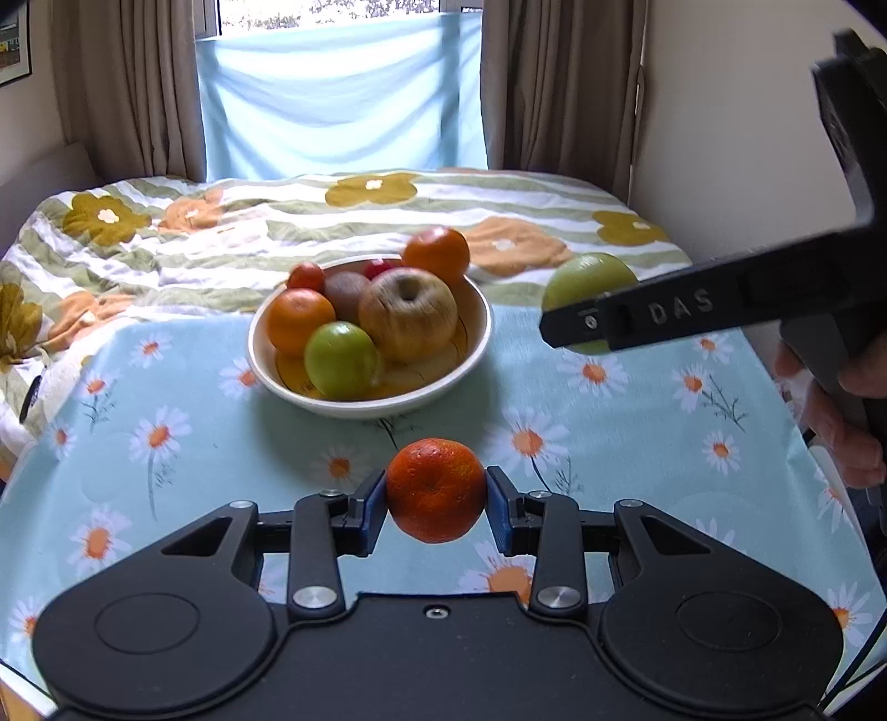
Query: does moving the tangerine to the small green fruit located at column 341, row 360 mean bringing it closer to the camera or farther from the camera?
Result: farther
Query: Camera-relative depth: does the kiwi move closer or farther to get to the tangerine?
Result: closer
Query: To get the orange located at column 291, row 328 over to the tangerine, would it have to go right or left in the image?
Result: right
